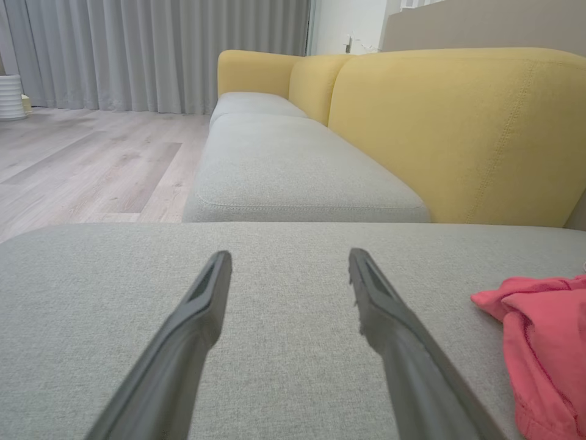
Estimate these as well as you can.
Is point (x=332, y=99) at a shallower depth than point (x=506, y=203)? True or false? False
Is point (x=542, y=369) at a shallower depth than point (x=489, y=153)? True or false? True
Is point (x=558, y=334) at a shallower depth than point (x=187, y=80)? True or false? True
How far from the camera would you say point (x=504, y=341) is? Use a full sentence. From the lens, point (x=504, y=341) is about 222 mm away.
what's the real distance point (x=187, y=80) to point (x=489, y=153)
Use a full sentence. The actual distance between point (x=187, y=80) and point (x=489, y=153) is close to 3522 mm.
